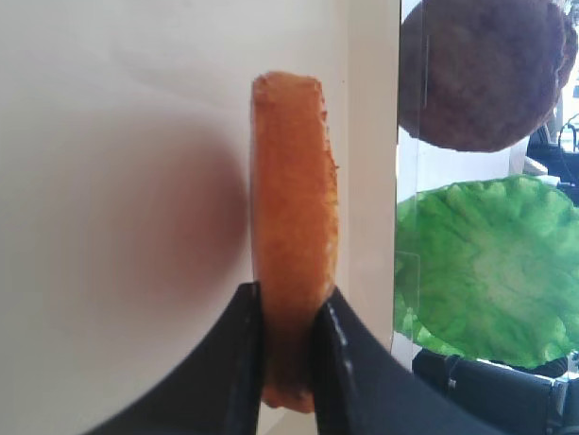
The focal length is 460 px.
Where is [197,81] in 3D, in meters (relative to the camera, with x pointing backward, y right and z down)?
(-0.156, -0.031, -0.046)

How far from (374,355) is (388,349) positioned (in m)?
0.201

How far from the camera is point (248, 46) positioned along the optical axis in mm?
174

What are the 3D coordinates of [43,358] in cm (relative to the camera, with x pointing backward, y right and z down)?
(-12.7, -6.6, 3.8)

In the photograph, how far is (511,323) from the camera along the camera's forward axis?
282 millimetres

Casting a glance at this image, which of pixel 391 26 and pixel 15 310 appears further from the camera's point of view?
pixel 391 26

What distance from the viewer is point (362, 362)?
0.266 feet

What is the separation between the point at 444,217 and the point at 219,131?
168mm

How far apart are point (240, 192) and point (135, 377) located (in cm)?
7.5

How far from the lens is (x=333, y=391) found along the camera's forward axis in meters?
0.084

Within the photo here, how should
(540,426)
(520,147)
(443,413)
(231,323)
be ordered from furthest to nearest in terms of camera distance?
(520,147), (540,426), (231,323), (443,413)

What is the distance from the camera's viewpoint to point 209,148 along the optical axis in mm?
165

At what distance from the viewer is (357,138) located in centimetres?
24.7

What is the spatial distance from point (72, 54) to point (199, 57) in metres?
0.045

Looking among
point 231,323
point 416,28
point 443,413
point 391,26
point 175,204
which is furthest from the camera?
point 416,28

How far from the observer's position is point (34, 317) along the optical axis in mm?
123

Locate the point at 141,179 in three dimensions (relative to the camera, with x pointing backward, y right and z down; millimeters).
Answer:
(-144, -46, -12)

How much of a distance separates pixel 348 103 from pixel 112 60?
139 millimetres

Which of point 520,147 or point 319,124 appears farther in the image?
point 520,147

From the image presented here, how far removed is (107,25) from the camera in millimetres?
127

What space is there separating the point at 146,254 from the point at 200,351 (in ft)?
0.238

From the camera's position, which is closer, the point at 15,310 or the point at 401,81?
the point at 15,310

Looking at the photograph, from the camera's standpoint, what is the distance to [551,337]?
0.890 ft
